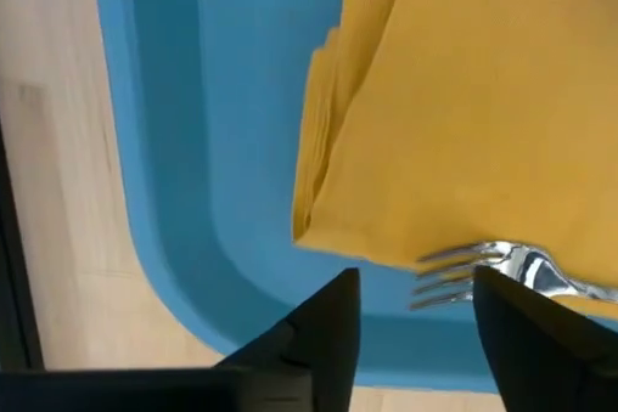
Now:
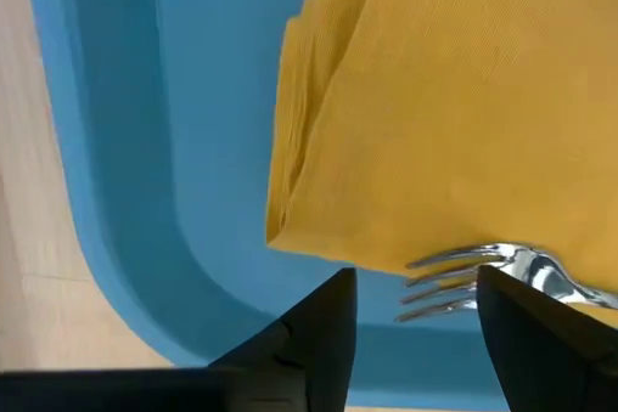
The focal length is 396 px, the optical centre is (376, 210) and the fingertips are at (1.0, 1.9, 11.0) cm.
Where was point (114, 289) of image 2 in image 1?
[163, 283]
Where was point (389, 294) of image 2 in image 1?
[400, 286]
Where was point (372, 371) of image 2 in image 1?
[382, 356]
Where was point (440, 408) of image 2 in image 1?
[443, 389]
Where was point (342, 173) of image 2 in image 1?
[359, 181]
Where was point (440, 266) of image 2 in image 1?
[445, 262]
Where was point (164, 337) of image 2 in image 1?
[204, 324]
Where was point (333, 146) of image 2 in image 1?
[352, 158]
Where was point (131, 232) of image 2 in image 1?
[177, 232]
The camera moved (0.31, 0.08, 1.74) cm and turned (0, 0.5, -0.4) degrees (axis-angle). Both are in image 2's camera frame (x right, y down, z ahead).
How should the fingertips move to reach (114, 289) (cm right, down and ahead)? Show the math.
In image 1: (163, 283)
Lens distortion: small
Without the rotation = (163, 283) rotated by (0, -0.5, 0.4) degrees = (158, 282)
Disparity in x = 158 - 114 = 44 px
Pixels from centre = 158 - 376 = -218 px
Depth = (focal length * move right - pixels from centre * move ahead) / disparity = (396 * 0.31 - (-218) * 1.74) / 44 = (122.76 - (-379.32)) / 44 = 502.08 / 44 = 11.4 cm
Right of the camera = (x - centre x) * depth / focal length = (114 - 376) * 11.4 / 396 = -7.5 cm
Down from the camera = (y - centre y) * depth / focal length = (289 - 210) * 11.4 / 396 = 2.3 cm
Offset = (right, down, depth) - fingertips = (-7.5, 2.3, 11.4) - (1.0, 1.9, 11.0) = (-8.5, 0.4, 0.4) cm
Between the fingers? no
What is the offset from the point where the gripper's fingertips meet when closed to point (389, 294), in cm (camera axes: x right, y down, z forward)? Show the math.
In image 1: (400, 286)
Lens distortion: small
Without the rotation = (400, 286) rotated by (0, -0.5, 0.4) degrees = (396, 286)
Disparity in y = 286 - 294 = -8 px, too small to triangulate
Estimated depth: about 14.1 cm
Right of the camera = (x - centre x) * depth / focal length = (389 - 376) * 14.1 / 396 = 0.5 cm
Down from the camera = (y - centre y) * depth / focal length = (294 - 210) * 14.1 / 396 = 3.0 cm
Offset = (right, down, depth) - fingertips = (0.5, 3.0, 14.1) - (1.0, 1.9, 11.0) = (-0.5, 1.1, 3.1) cm
Between the fingers? no
